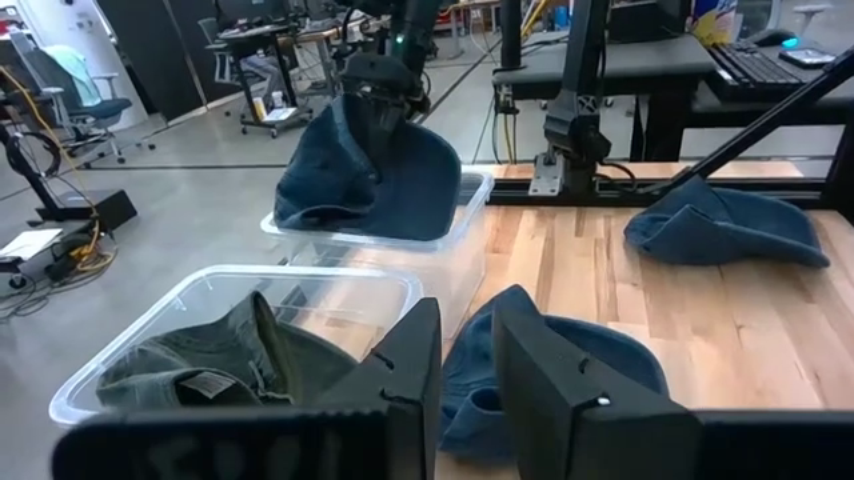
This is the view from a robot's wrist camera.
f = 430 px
> If a visual-servo error is the hat @ column 383, row 195's pixel position minus the small sewn label @ column 208, row 384's, does the x part of that error point left or right?
Right
> Suppose the small sewn label @ column 208, row 384 gets nudged to the right in the picture; would it end up more centred?
Yes
> A scanner reads this picture one horizontal line at a time, beginning with the bottom line. Which of the hat @ column 383, row 195 or the small sewn label @ column 208, row 384 does it reach first?
The small sewn label
